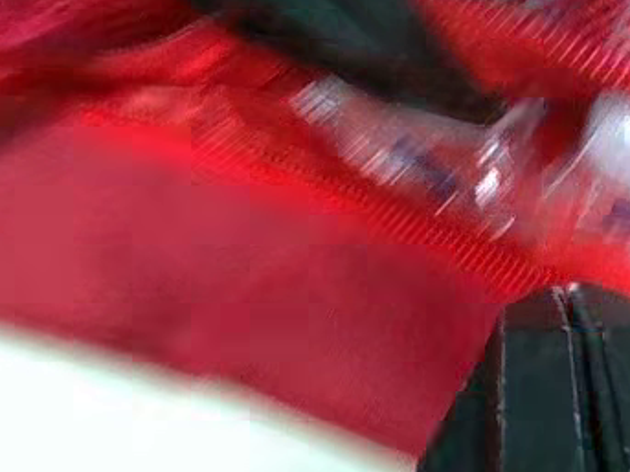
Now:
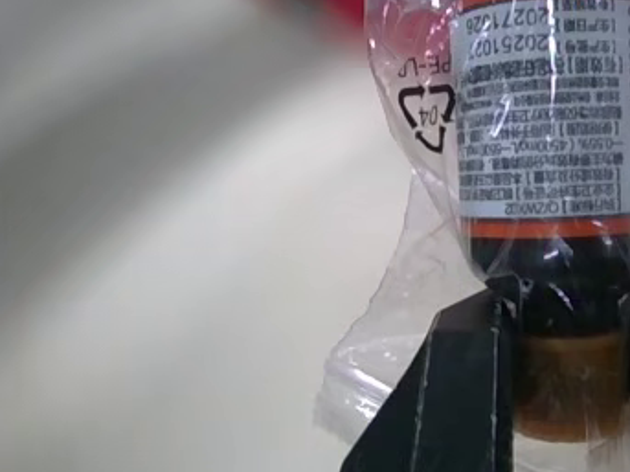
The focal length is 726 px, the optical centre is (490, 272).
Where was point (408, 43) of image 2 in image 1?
moved
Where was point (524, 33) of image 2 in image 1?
moved
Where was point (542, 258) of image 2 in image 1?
moved
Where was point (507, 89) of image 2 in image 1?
moved
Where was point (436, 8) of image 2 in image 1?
moved
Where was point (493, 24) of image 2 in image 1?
moved
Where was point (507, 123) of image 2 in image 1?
moved
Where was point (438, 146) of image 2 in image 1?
moved
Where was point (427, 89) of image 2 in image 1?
out of view
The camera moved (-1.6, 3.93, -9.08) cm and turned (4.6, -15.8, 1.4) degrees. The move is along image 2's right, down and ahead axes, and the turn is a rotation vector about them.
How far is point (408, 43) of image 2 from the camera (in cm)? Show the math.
Match in image 1: it moved, so can't triangulate
Estimated depth ≈ 10.6 cm
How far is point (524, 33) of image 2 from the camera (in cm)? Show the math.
Match in image 1: it moved, so can't triangulate
Estimated depth ≈ 9.2 cm
